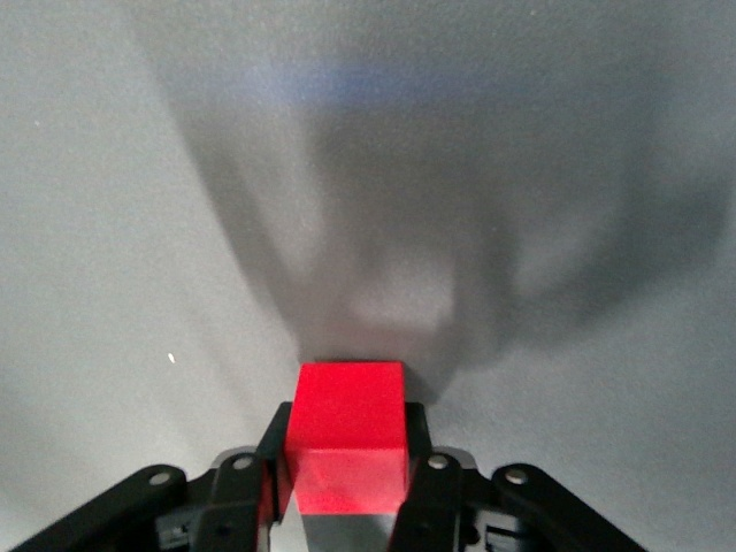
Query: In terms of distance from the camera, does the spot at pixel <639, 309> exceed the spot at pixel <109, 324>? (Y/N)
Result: N
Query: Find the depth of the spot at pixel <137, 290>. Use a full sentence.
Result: In camera coordinates, the spot at pixel <137, 290> has a depth of 15.0 centimetres.
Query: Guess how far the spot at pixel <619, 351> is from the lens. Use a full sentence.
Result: The camera is separated from the spot at pixel <619, 351> by 13.3 centimetres.
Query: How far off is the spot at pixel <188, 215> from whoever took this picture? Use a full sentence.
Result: Along the camera's viewing axis, the spot at pixel <188, 215> is 13.0 centimetres out.
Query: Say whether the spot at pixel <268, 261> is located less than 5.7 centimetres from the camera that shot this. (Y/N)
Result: N
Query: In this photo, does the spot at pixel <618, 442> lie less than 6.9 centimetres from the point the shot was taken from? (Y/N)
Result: N
